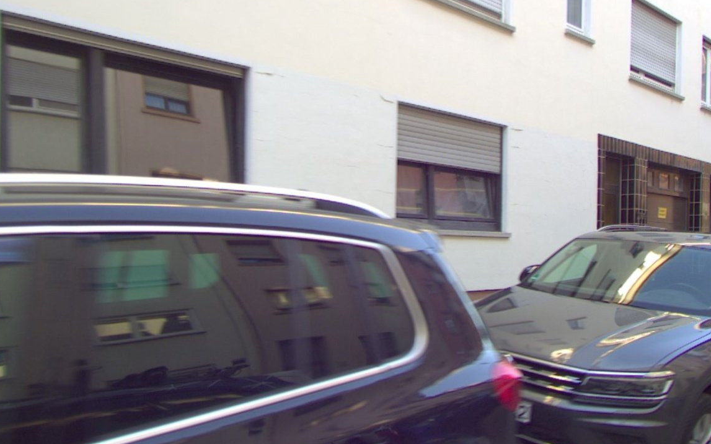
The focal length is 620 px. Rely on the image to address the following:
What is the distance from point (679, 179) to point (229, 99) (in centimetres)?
1011

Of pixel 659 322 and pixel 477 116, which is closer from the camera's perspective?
pixel 659 322

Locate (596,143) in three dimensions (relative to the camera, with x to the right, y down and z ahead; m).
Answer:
(3.85, -1.21, 9.88)

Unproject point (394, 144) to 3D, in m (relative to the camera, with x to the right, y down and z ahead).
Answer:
(0.45, -0.84, 7.05)

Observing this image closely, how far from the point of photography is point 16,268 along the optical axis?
132 centimetres

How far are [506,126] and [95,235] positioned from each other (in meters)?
7.66

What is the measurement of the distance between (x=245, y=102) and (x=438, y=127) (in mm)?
2691

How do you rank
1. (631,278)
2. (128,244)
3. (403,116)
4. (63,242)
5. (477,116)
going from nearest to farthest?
(63,242)
(128,244)
(631,278)
(403,116)
(477,116)

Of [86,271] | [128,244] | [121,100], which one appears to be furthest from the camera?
[121,100]

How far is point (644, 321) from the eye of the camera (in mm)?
3729

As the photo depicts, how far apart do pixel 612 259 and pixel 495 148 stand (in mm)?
2945

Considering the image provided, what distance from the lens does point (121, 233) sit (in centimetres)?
143

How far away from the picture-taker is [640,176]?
10.8 meters

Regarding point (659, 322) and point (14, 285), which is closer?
point (14, 285)

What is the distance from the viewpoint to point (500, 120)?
8.30m

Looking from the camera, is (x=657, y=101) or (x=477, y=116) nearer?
(x=477, y=116)

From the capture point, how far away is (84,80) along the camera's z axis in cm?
509

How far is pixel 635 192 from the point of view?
35.6ft

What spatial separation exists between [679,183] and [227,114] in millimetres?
10129

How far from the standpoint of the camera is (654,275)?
646 cm

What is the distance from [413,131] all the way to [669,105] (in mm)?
6833

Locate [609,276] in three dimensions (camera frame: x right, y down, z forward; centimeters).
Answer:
(239, 50, 576)

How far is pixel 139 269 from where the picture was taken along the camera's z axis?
1.46 m
